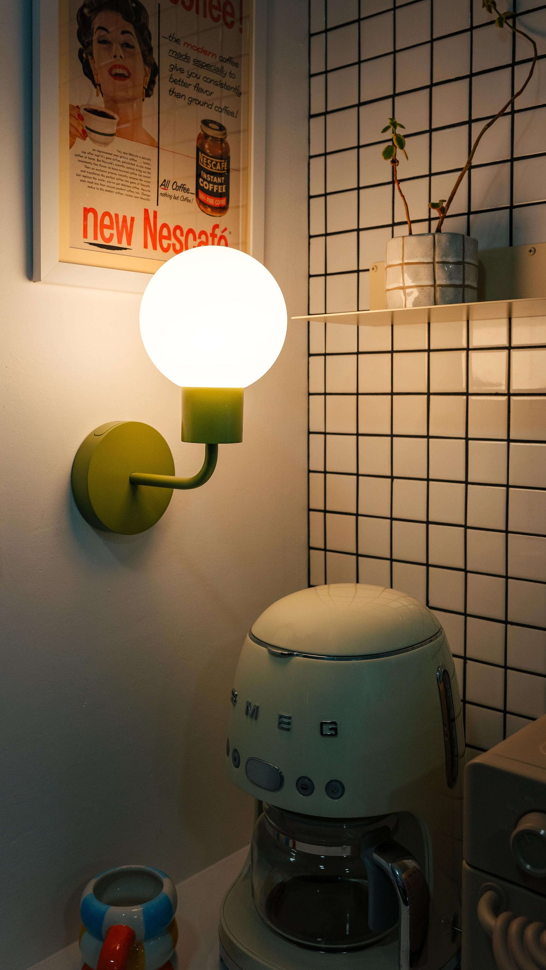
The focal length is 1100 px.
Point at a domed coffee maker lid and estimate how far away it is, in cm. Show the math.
Position in the image: (345, 622)
Opposite edges: (253, 624), (436, 620)
Apparent size = √((436 − 253)² + (624 − 620)²) = 183 px
Actual size ≈ 16.8 cm
Depth = focal length × actual size ÷ apparent size = 1100 × 16.8 ÷ 183 = 101.0 cm
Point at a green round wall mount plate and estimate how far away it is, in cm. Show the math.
Position in the image: (114, 474)
Opposite edges: (115, 531), (127, 421)
Apparent size = √((127 − 115)² + (531 − 421)²) = 111 px
Actual size ≈ 10.9 cm
Depth = focal length × actual size ÷ apparent size = 1100 × 10.9 ÷ 111 = 108.0 cm
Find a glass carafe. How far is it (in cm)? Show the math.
Position in the image: (313, 879)
Opposite edges: (270, 805), (344, 950)
Apparent size = √((344 − 270)² + (950 − 805)²) = 163 px
Actual size ≈ 15.3 cm
Depth = focal length × actual size ÷ apparent size = 1100 × 15.3 ÷ 163 = 103.3 cm
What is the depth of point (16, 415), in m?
1.019
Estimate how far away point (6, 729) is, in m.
1.029
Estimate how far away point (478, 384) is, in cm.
117.4
